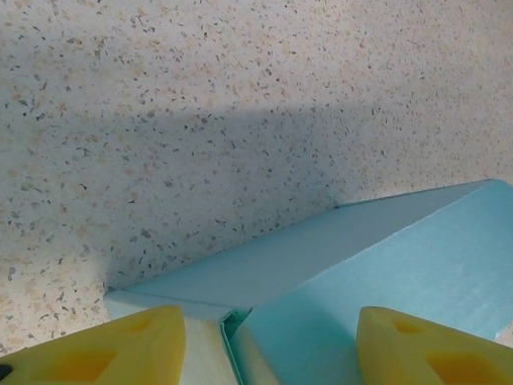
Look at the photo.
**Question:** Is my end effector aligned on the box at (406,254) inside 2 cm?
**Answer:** no

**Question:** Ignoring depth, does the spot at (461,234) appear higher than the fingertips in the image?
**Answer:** yes

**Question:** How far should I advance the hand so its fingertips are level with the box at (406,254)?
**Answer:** 30 mm

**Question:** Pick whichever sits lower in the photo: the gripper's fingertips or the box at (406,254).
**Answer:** the gripper's fingertips

